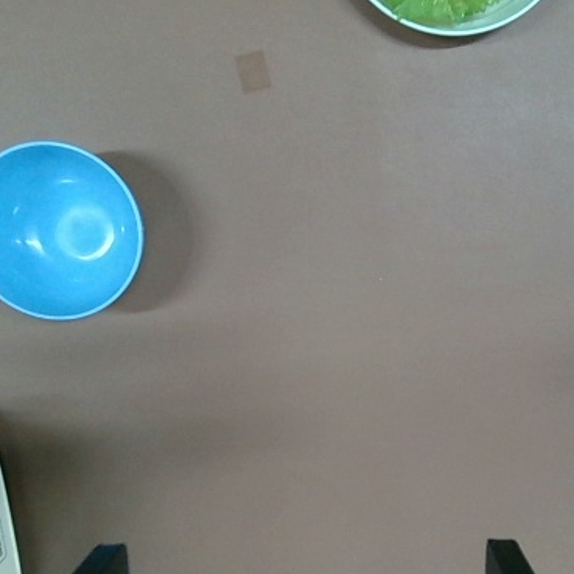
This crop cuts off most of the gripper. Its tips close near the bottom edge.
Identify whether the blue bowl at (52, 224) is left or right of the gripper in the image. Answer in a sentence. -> With the gripper as reference, the blue bowl at (52, 224) sits to the left.
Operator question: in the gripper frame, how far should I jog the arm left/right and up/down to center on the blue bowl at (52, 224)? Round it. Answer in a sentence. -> The in-plane displacement from the gripper axis to the blue bowl at (52, 224) amounts to 24 cm left and 12 cm up.
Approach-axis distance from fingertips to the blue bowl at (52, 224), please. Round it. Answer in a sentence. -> The remaining forward travel before the fingers are even with the blue bowl at (52, 224) is 34 cm.
